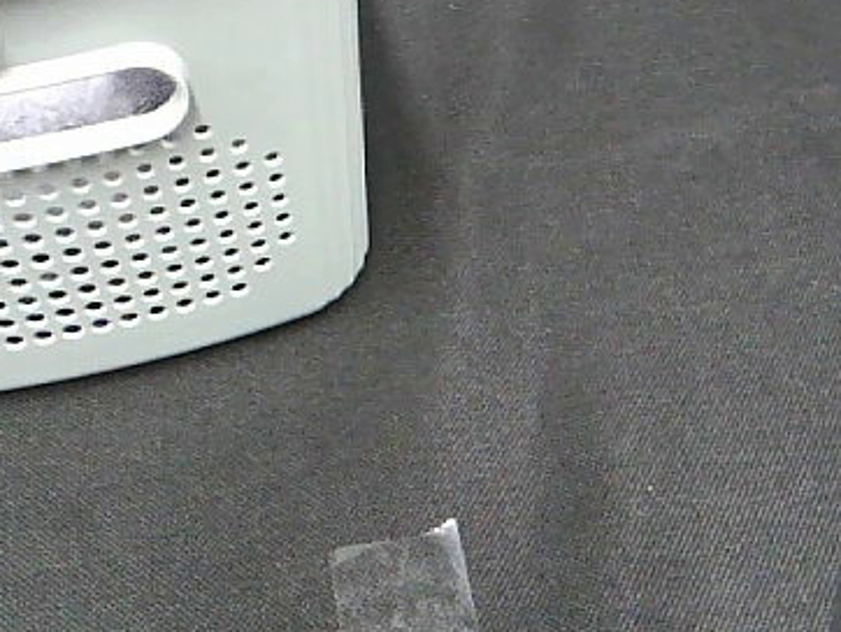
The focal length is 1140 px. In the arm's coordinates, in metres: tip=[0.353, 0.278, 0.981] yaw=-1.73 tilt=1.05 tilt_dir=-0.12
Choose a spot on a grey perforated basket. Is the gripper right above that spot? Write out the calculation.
Grey perforated basket: at (49, 249)
Spot straight below the gripper: below the picture
Gap right in the picture ~ -0.123 m
Gap up in the picture ~ 0.199 m
Picture right, in the arm's axes = (cos(yaw), sin(yaw)) = (cos(-1.73), sin(-1.73)) = (-0.159, -0.987)
Picture up, in the arm's axes = (-sin(yaw), cos(yaw)) = (0.987, -0.159)
Move = gap right * picture right + gap up * picture up = -0.123 * (-0.159, -0.987) + 0.199 * (0.987, -0.159) = (0.216, 0.090) m
New position = tip + move = (0.353, 0.278) + (0.216, 0.090) = (0.569, 0.368) m
Distance to move = sqrt(0.216**2 + 0.090**2) = 0.234 m
Lined up (within 0.02 m)? 0.234 >= 0.02, so no
